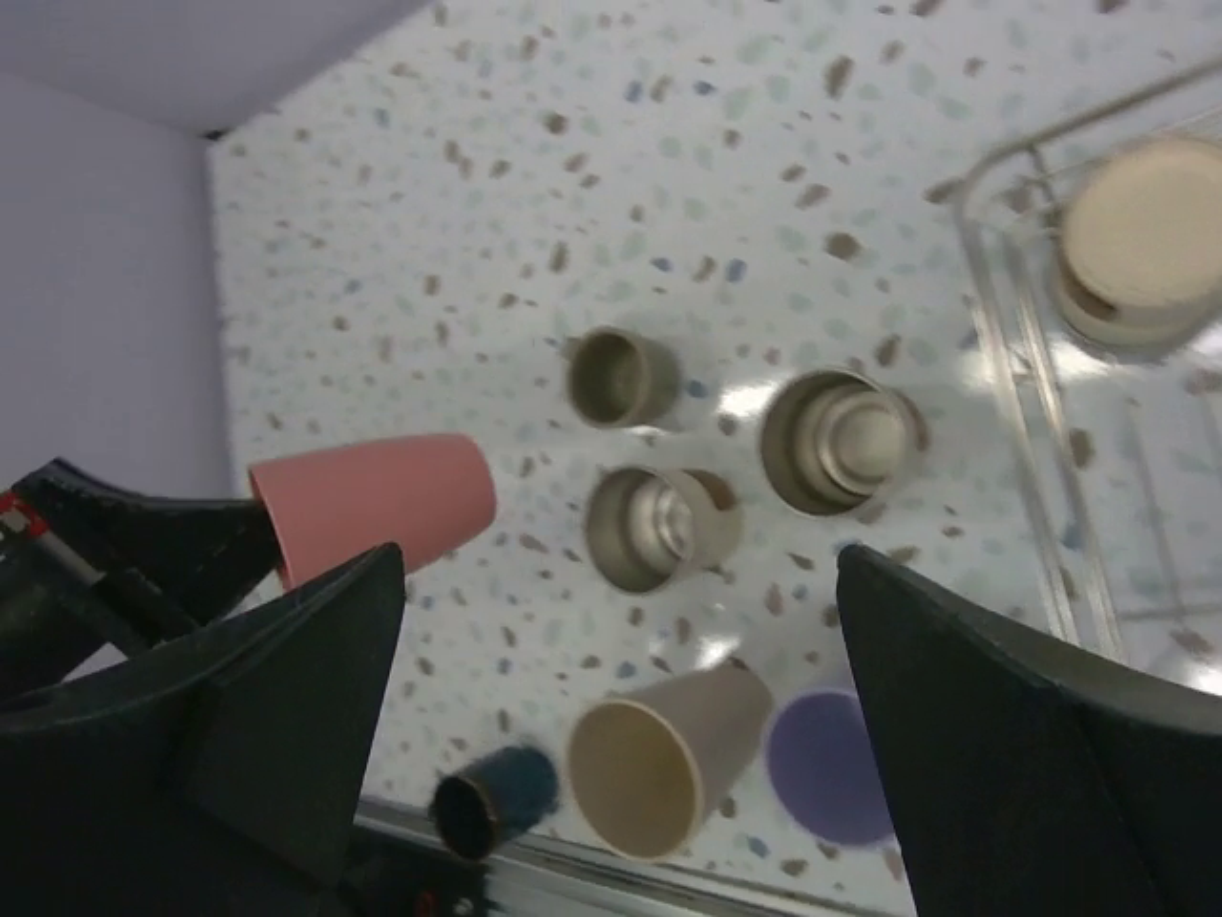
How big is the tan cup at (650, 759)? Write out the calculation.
Real span ≈ 12.3 cm
Opposite edges: (596, 832), (720, 667)
Apparent span = √((720 − 596)² + (832 − 667)²) = 206 px
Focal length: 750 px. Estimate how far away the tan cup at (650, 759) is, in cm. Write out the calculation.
Distance from the camera = focal length × real span ÷ apparent span = 750 × 12.3 ÷ 206 = 44.8 cm
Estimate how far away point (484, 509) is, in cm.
38.8
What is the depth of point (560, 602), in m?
0.58
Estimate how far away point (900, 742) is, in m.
0.11
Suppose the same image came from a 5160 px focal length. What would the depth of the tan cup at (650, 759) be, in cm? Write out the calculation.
Distance from the camera = focal length × real span ÷ apparent span = 5160 × 12.3 ÷ 206 = 308.1 cm
